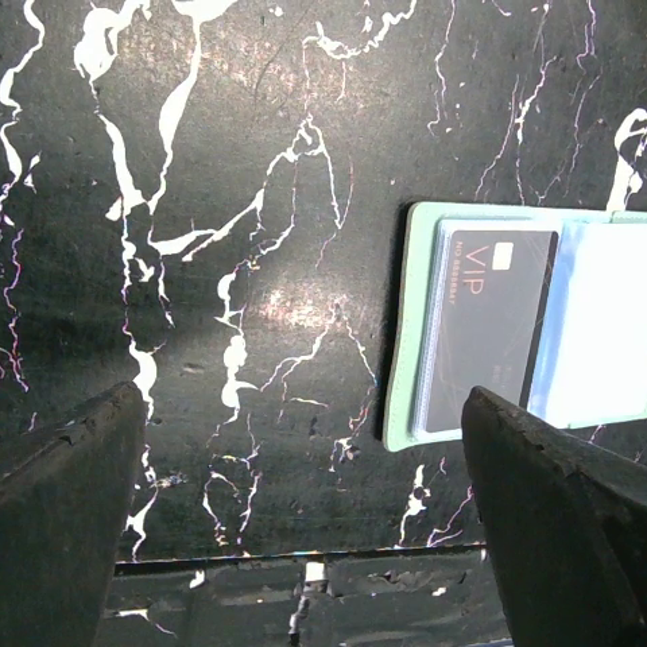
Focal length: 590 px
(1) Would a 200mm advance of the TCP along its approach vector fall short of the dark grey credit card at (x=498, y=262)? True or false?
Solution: false
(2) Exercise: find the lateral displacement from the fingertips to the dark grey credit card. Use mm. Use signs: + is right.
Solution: 78
